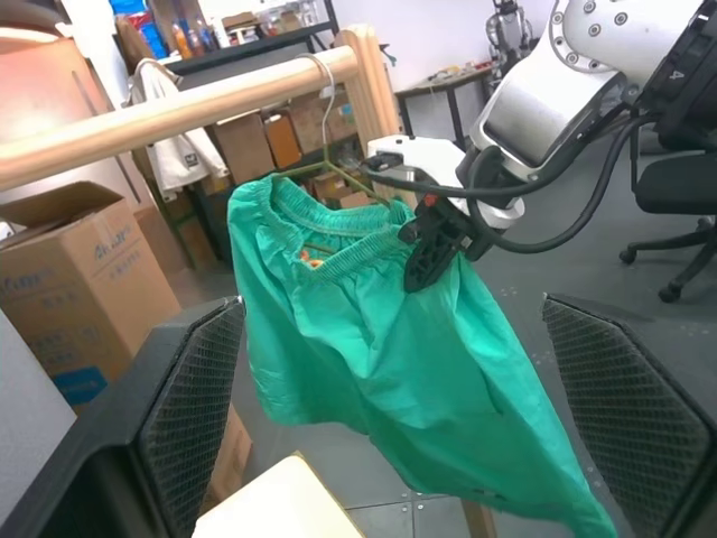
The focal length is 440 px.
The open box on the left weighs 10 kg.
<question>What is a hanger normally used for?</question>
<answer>Hanging up clothes</answer>
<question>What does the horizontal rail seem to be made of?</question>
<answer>Wood</answer>
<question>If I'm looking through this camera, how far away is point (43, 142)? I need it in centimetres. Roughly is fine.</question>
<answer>about 47 centimeters</answer>
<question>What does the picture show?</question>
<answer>A robot arm is gripping a green garment on a hanger that hangs from a wooden rail in a cluttered room.</answer>
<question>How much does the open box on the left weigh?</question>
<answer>The open box on the left weighs 10 kg.</answer>
